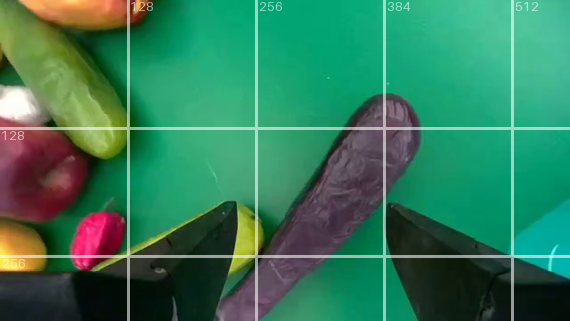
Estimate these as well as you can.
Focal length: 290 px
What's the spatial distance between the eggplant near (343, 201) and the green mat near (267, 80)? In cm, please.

about 10.2 centimeters

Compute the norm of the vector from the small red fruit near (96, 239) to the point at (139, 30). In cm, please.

about 16.0 centimeters

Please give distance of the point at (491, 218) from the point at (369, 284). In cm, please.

about 7.9 centimeters

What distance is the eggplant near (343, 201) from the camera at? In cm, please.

about 14.8 centimeters

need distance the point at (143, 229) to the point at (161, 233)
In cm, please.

about 1.4 centimeters

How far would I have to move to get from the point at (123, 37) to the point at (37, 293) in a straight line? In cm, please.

about 24.7 centimeters

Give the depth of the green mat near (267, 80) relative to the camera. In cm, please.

about 20.0 centimeters

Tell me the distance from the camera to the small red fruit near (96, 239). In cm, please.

about 18.2 centimeters

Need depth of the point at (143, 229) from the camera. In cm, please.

about 19.6 centimeters

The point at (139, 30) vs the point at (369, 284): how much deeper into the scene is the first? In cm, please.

about 6.0 centimeters

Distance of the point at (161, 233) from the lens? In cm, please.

about 19.3 centimeters

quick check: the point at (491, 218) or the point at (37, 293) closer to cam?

the point at (37, 293)

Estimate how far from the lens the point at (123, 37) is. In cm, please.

about 22.9 centimeters

